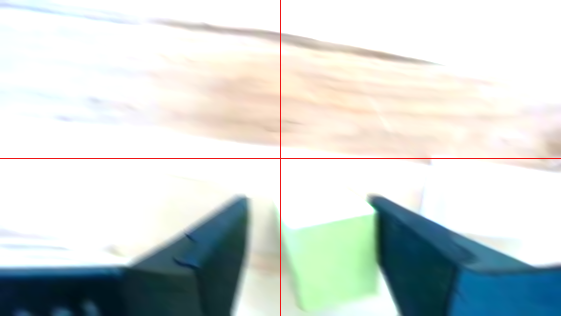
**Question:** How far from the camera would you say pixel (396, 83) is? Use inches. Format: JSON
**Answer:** {"value_in": 4.7}

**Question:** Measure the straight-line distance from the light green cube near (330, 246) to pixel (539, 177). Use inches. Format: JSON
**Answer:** {"value_in": 4.0}

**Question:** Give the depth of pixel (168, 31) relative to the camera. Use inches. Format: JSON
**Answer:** {"value_in": 4.0}

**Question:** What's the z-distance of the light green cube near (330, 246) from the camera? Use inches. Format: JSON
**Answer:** {"value_in": 3.7}

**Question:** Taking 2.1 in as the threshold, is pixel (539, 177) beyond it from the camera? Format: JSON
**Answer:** {"value": true}

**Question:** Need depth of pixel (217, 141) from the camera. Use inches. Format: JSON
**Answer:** {"value_in": 4.4}

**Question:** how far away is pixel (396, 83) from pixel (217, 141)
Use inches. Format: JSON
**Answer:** {"value_in": 3.1}

